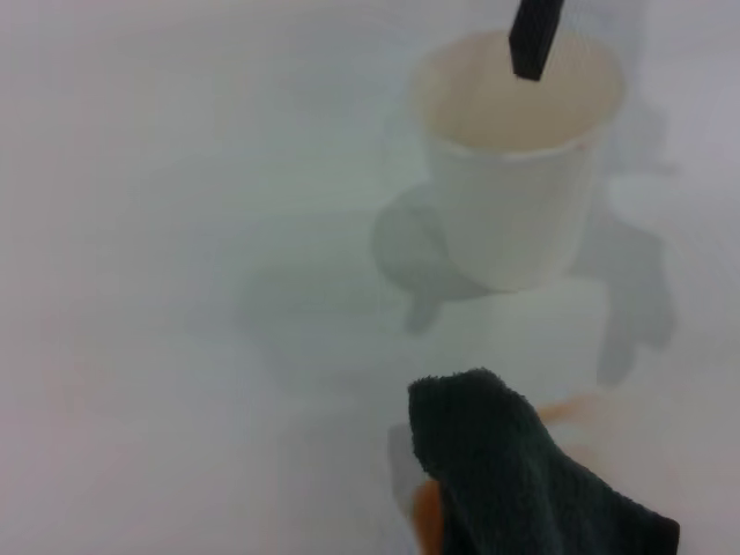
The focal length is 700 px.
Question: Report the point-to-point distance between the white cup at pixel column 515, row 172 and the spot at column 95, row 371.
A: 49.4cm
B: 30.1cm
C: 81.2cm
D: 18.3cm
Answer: D

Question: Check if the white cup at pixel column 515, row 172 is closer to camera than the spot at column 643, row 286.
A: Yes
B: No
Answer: A

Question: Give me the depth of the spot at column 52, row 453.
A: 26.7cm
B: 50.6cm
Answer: A

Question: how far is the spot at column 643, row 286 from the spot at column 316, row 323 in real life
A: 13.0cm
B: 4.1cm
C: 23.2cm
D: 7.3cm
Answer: A

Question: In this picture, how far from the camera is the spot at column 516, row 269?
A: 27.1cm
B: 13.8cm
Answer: A

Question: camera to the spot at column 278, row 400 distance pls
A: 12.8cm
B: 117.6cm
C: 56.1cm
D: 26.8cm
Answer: D

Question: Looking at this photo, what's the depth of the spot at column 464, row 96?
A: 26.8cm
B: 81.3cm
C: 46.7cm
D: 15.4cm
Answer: A

